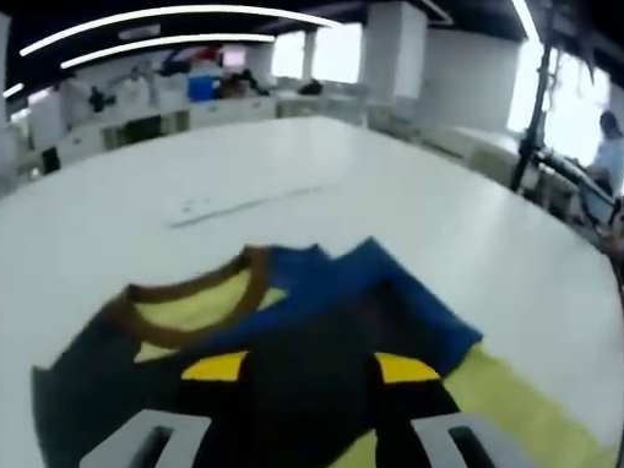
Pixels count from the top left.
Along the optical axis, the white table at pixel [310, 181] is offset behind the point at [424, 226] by 90 millimetres.
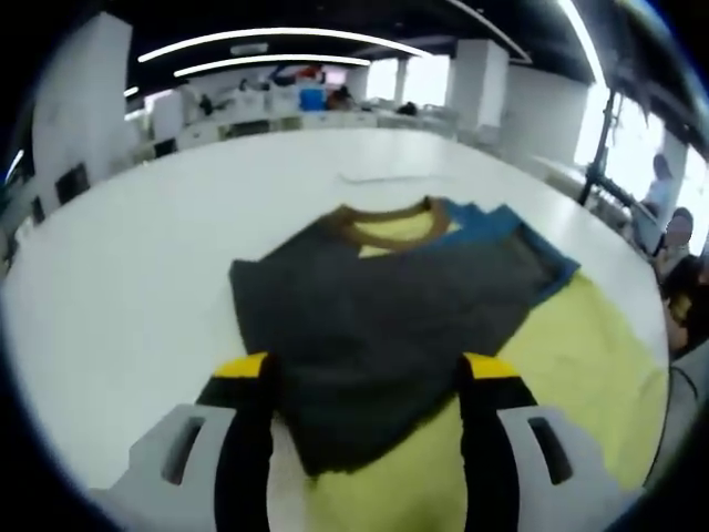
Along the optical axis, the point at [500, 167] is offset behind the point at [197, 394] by 549 millimetres.
